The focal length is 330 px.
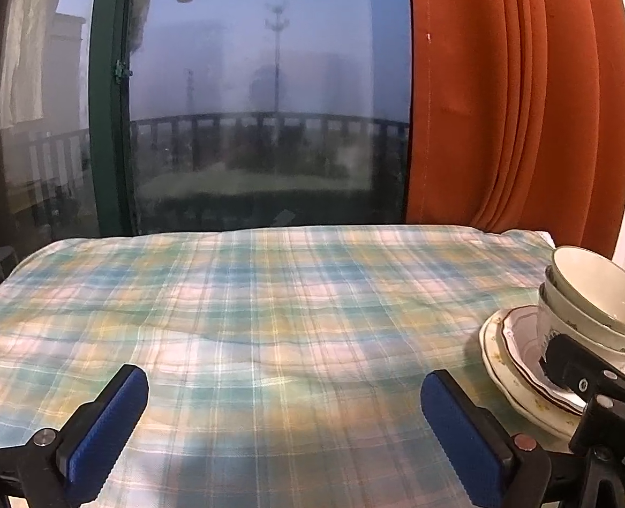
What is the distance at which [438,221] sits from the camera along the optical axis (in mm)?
724

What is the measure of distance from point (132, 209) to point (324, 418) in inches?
28.95

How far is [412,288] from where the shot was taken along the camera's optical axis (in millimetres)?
458

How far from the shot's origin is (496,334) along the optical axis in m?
0.280

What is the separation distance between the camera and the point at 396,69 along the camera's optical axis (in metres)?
0.736

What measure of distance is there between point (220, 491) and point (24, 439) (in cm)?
17.4

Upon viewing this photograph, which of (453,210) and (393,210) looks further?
(393,210)

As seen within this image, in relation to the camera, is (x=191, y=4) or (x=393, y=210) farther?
(x=393, y=210)

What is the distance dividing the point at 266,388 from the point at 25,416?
0.740ft

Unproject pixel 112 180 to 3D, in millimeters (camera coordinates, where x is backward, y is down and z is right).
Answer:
(-650, -178, -460)

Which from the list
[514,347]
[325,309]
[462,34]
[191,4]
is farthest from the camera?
[191,4]

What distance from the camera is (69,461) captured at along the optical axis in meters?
0.049

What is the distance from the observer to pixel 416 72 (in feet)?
1.980

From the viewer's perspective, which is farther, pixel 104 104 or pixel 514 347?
pixel 104 104

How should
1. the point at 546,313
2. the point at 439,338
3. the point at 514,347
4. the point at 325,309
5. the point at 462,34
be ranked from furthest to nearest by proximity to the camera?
the point at 462,34 → the point at 325,309 → the point at 439,338 → the point at 514,347 → the point at 546,313

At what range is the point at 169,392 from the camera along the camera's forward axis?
9.60 inches

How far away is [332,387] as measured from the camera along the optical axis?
271 millimetres

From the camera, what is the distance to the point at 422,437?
0.721 feet

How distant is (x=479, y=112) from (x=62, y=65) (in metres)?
1.024

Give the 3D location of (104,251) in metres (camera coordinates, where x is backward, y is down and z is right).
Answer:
(-0.512, -0.009, -0.376)

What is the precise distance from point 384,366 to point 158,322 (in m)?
0.248

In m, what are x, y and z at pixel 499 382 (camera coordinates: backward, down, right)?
(-0.229, 0.104, 0.160)

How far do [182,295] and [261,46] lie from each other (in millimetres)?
617
